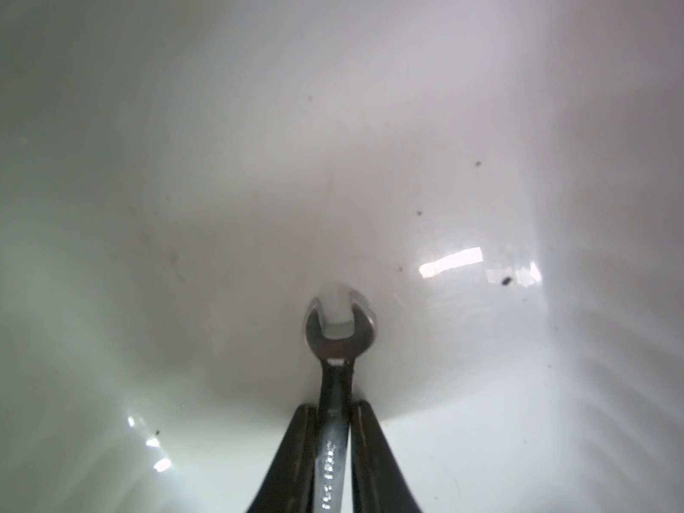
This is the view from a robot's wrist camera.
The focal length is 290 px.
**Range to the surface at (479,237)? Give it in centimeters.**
Its depth is about 6.6cm.

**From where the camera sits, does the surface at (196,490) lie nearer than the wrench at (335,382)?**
no

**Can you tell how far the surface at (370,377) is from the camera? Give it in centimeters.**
About 8.4cm from the camera.

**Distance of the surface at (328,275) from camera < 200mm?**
yes

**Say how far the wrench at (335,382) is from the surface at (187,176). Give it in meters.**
I get 0.063m.

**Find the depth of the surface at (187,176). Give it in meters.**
Roughly 0.062m from the viewpoint.

